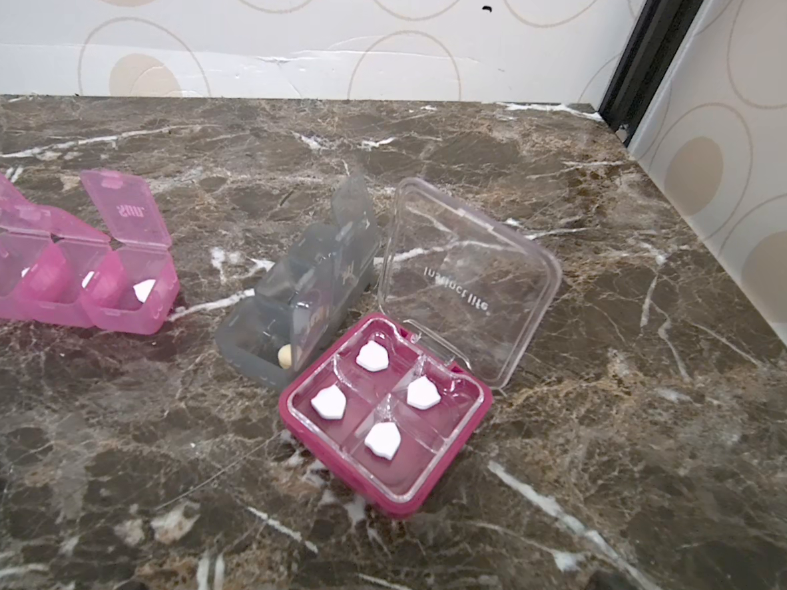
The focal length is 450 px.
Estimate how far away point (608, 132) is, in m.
0.360
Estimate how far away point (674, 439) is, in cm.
19.9
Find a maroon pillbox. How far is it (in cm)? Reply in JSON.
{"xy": [374, 410], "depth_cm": 18.5}
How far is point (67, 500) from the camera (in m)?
0.166
